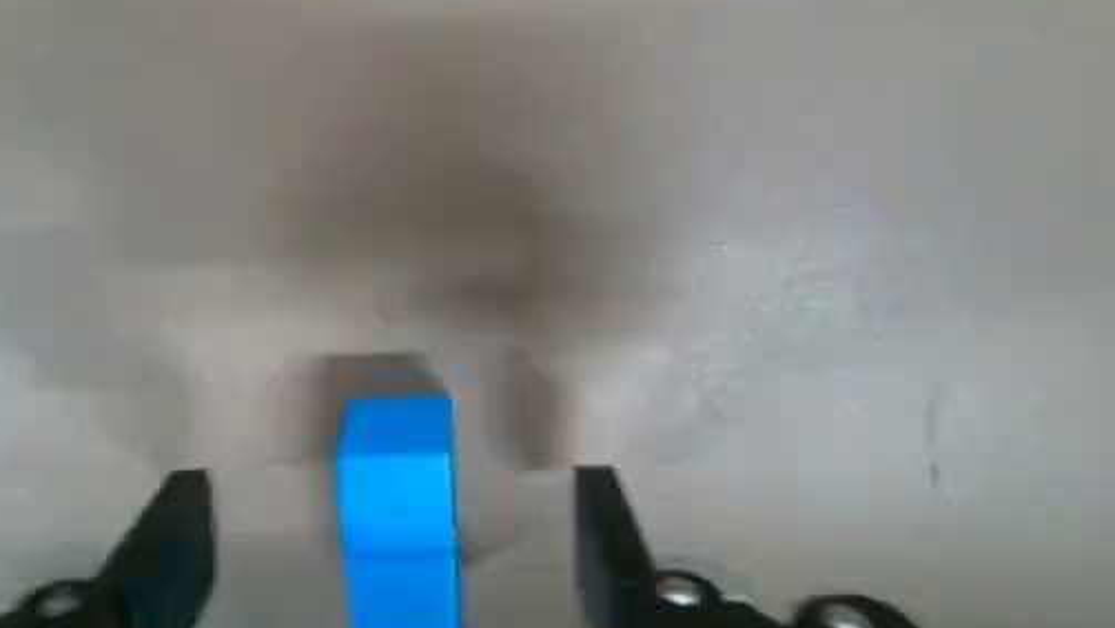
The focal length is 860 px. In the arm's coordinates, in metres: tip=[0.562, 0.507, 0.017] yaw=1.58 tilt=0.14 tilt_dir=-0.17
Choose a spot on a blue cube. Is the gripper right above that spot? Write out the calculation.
Blue cube: at (402, 531)
Spot straight below the gripper: (399, 491)
Error right in the picture ≈ 0.002 m
Error up in the picture ≈ 0.004 m
Picture right, in the arm's axes = (cos(yaw), sin(yaw)) = (cos(1.58), sin(1.58)) = (-0.009, 1.000)
Picture up, in the arm's axes = (-sin(yaw), cos(yaw)) = (-1.000, -0.009)
Move = error right × picture right + error up × picture up = 0.002 × (-0.009, 1.000) + 0.004 × (-1.000, -0.009) = (-0.004, 0.002) m
New position = tip + move = (0.562, 0.507) + (-0.004, 0.002) = (0.558, 0.509) m
Length of the move = √((-0.004)² + 0.002²) = 0.004 m
Lined up (within 0.02 m)? 0.004 < 0.02, so yes
